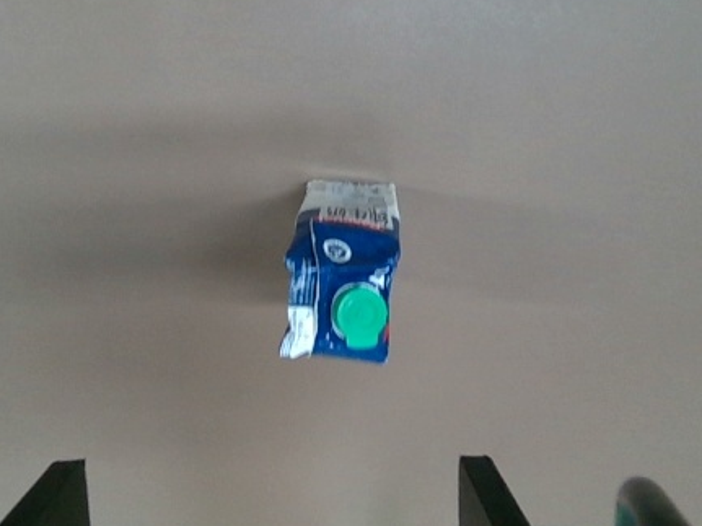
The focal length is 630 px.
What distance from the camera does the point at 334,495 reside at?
0.652 m

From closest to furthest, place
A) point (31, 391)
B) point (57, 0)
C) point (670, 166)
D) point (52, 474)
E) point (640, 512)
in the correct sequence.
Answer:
point (640, 512)
point (52, 474)
point (57, 0)
point (670, 166)
point (31, 391)

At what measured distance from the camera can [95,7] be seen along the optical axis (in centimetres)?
49.4

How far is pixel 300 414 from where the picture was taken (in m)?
0.620

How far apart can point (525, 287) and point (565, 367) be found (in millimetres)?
92

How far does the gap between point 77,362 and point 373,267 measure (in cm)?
37.1

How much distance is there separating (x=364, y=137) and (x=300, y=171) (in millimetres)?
62

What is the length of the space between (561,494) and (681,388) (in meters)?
0.157

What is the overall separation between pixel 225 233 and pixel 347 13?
0.704ft

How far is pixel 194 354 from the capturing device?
597 mm

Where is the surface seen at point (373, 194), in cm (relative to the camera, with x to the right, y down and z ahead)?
(1.8, -5.5, 50.7)

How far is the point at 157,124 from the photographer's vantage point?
1.726 ft

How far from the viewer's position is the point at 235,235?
1.837 feet

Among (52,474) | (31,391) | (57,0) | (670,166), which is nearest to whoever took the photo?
(52,474)

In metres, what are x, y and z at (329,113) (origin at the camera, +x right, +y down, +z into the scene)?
(-0.018, -0.126, 0.526)

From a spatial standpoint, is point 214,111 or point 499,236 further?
point 499,236

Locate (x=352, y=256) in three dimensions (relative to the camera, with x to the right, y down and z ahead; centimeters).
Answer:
(0.1, -0.4, 37.4)

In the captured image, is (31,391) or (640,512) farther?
(31,391)

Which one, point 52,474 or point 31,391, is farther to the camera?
point 31,391

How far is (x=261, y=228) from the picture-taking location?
55.8 cm

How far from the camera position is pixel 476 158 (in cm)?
54.2

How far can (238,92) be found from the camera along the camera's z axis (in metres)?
0.519

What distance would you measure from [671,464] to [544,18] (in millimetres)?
448
